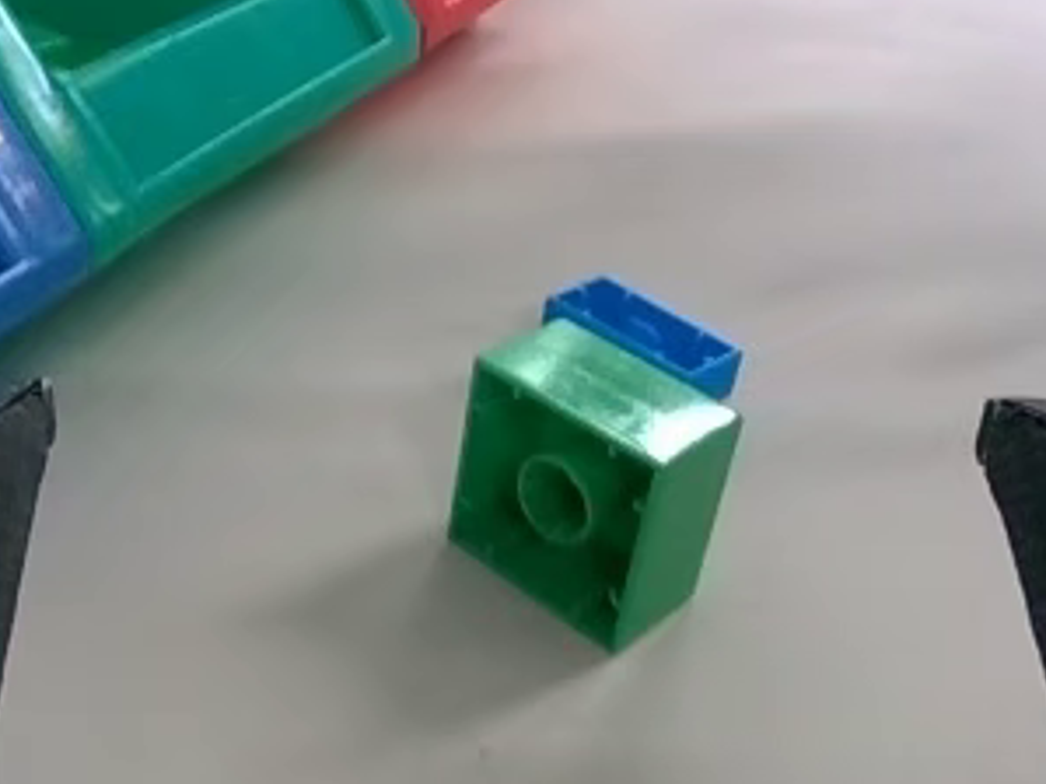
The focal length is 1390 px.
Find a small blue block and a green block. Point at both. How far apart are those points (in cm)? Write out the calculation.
Small blue block: at (620, 309), depth ≈ 21.0 cm
Green block: at (589, 481), depth ≈ 17.0 cm
Gap across the image ≈ 2.4 cm
Depth gap = 21.0 − 17.0 = 4.0 cm
Distance = √(gap across the image² + depth gap²) = √(2.4² + 4.0²) = 4.7 cm
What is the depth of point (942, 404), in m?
0.236
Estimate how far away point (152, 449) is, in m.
0.203
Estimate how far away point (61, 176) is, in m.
0.184
